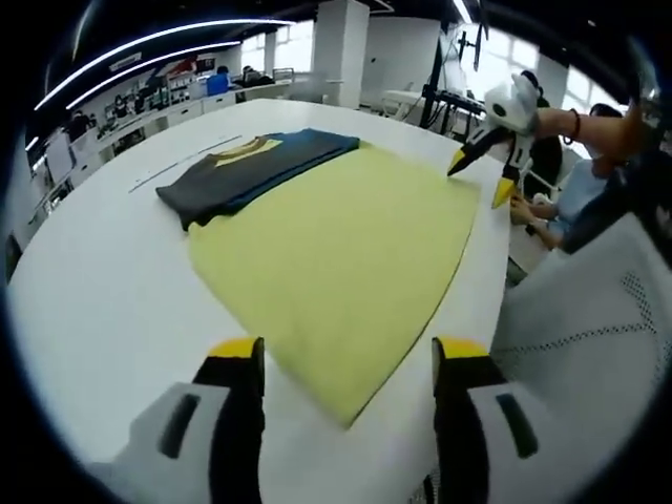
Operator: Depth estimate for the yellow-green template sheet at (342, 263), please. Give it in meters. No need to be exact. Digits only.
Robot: 0.19
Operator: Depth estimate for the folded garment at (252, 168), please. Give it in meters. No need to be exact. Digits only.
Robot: 0.30
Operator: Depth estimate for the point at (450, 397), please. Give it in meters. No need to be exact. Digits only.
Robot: 0.07
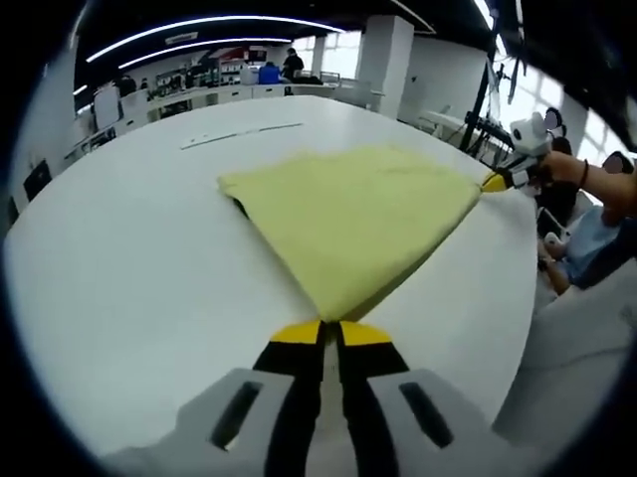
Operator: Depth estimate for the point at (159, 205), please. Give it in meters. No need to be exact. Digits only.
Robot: 0.20
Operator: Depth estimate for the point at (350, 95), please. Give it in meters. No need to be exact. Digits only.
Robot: 2.37
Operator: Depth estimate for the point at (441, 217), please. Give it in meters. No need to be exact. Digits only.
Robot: 0.23
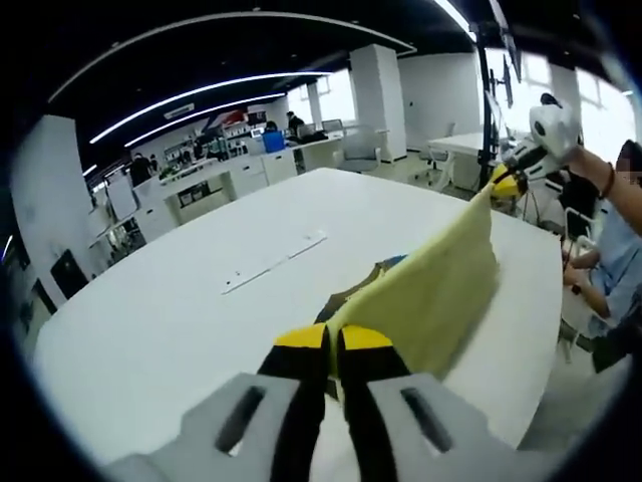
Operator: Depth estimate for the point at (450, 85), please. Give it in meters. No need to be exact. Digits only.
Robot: 2.96
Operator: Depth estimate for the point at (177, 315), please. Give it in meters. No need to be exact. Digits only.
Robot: 0.37
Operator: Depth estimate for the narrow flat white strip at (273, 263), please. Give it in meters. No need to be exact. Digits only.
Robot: 0.48
